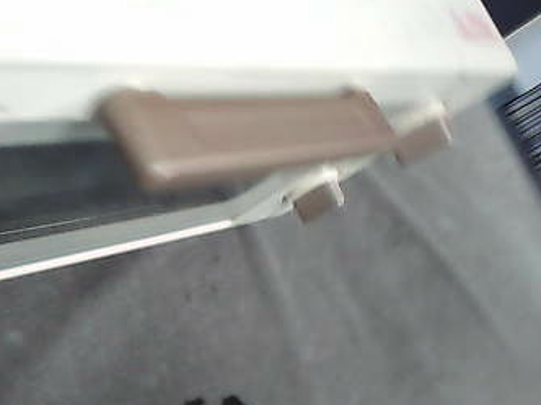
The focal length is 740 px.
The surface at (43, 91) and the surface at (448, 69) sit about 0.20 metres from each other.
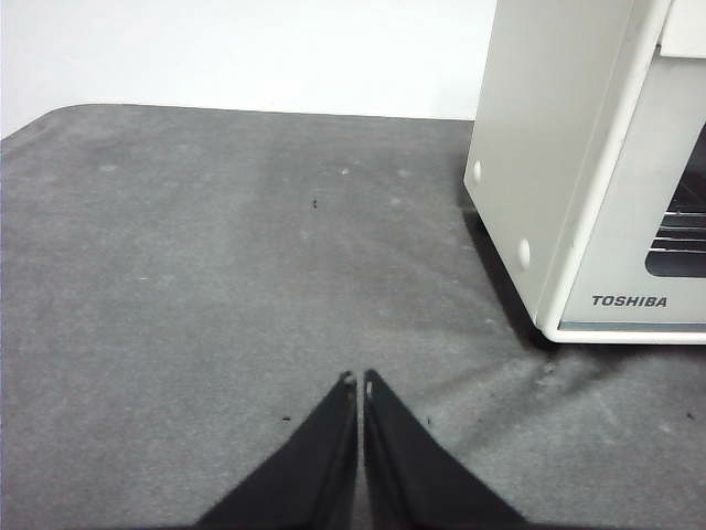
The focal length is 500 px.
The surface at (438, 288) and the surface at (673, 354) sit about 0.15 metres from each other.
